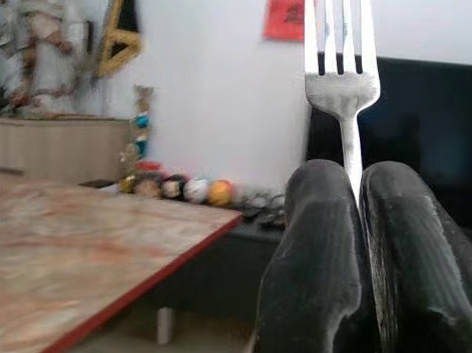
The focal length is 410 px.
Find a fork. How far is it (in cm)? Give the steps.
Location: (342, 95)
Opposite edges: (305, 92), (379, 84)
Size in pixels = √((379 - 305)² + (92 - 84)²) = 74 px
Real size ≈ 2.3 cm
Depth = focal length · real size / size in pixels = 410 · 2.3 / 74 = 12.7 cm
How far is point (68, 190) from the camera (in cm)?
106.2
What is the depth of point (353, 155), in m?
0.116
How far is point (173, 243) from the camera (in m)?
0.766
